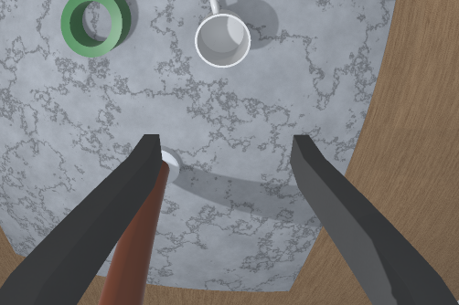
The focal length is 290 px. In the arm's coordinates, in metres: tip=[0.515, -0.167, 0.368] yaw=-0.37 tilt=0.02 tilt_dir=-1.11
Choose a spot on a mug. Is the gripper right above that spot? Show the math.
Mug: at (221, 36)
Spot straight below the gripper: (222, 32)
Gap right in the picture ≈ -0.002 m
Gap up in the picture ≈ -0.007 m
Picture right, in the arm's axes = (cos(yaw), sin(yaw)) = (cos(-0.37), sin(-0.37)) = (0.932, -0.362)
Picture up, in the arm's axes = (-sin(yaw), cos(yaw)) = (0.362, 0.932)
Move = gap right × picture right + gap up × picture up = -0.002 × (0.932, -0.362) + (-0.007) × (0.362, 0.932) = (-0.004, -0.006) m
Goal = tip + move = (0.515, -0.167) + (-0.004, -0.006) = (0.511, -0.173) m
Distance to move = √((-0.004)² + (-0.006)²) = 0.007 m
Lined up (within 0.02 m)? 0.007 < 0.02, so yes
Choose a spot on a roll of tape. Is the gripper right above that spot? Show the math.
Roll of tape: at (76, 25)
Spot straight below the gripper: (222, 32)
Gap right in the picture ≈ -0.248 m
Gap up in the picture ≈ 0.033 m
Picture right, in the arm's axes = (cos(yaw), sin(yaw)) = (cos(-0.37), sin(-0.37)) = (0.932, -0.362)
Picture up, in the arm's axes = (-sin(yaw), cos(yaw)) = (0.362, 0.932)
Move = gap right × picture right + gap up × picture up = -0.248 × (0.932, -0.362) + 0.033 × (0.362, 0.932) = (-0.219, 0.121) m
Goal = tip + move = (0.515, -0.167) + (-0.219, 0.121) = (0.296, -0.046) m
Distance to move = √((-0.219)² + 0.121²) = 0.250 m
Lined up (within 0.02 m)? 0.250 ≥ 0.02, so no
